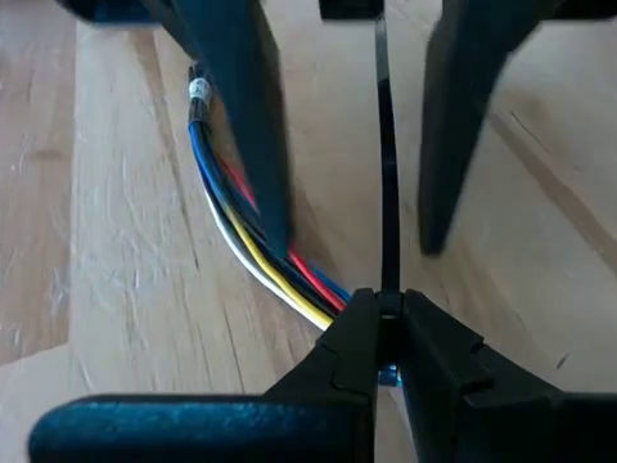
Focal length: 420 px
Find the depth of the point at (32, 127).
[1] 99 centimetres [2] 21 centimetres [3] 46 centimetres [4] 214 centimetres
2
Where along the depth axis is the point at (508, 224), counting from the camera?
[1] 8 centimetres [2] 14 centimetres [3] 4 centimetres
2
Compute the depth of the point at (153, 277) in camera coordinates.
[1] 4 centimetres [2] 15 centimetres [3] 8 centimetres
2
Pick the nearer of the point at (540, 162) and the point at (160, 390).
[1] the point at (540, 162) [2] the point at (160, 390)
2
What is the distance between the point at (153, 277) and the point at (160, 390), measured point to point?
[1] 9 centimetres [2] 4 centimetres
2
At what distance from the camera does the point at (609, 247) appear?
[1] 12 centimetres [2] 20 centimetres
1
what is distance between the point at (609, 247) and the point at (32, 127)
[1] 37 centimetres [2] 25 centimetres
2
